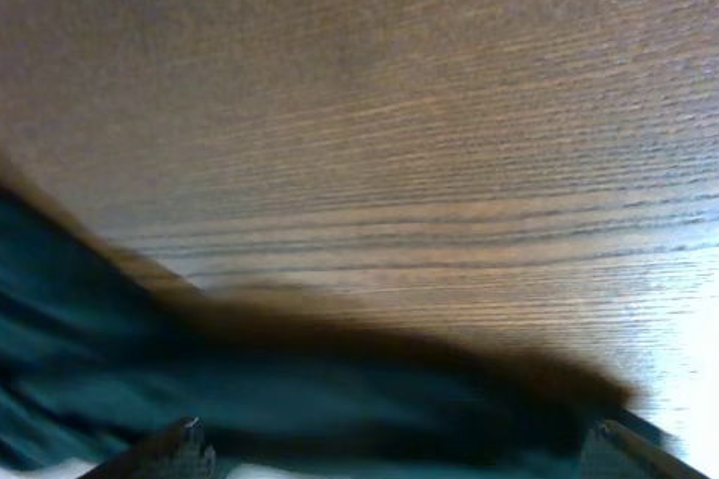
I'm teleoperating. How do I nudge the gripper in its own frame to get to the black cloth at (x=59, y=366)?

Left 19.8 cm, then down 10.2 cm, then forward 16.2 cm

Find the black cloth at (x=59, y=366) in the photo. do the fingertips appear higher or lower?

Lower

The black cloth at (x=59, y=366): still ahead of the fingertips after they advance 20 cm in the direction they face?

No

